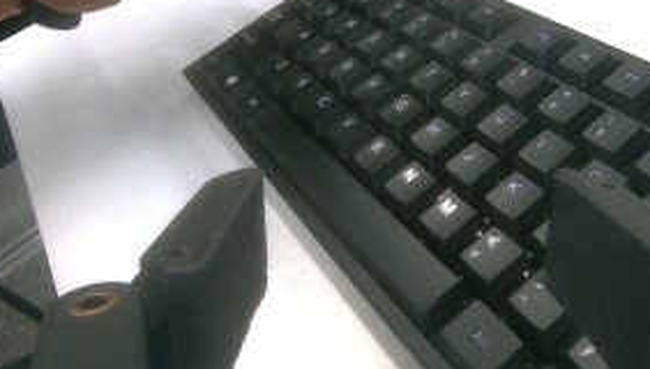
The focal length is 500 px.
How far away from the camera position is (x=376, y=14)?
229mm

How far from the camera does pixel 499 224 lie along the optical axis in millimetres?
151

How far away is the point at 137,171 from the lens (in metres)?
0.247

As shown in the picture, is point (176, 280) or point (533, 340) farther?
point (533, 340)

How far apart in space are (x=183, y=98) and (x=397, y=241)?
16.5cm

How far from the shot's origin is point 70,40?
0.354 meters

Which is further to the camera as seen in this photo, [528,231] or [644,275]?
[528,231]

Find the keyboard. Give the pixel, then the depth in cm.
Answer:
(450,123), 18.1 cm

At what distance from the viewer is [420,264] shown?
0.489 feet

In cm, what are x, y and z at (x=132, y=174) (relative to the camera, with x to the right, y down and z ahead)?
(-9.2, -0.5, 24.8)

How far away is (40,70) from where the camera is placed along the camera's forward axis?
341mm

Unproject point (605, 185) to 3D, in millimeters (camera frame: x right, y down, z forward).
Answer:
(50, 0, 86)

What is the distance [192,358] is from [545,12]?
0.224 meters

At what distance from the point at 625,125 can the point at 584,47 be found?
4.0cm

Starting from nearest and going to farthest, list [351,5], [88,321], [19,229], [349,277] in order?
[88,321] < [349,277] < [351,5] < [19,229]

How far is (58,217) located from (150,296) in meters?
0.204

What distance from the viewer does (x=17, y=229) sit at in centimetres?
126.6

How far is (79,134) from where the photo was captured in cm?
28.2
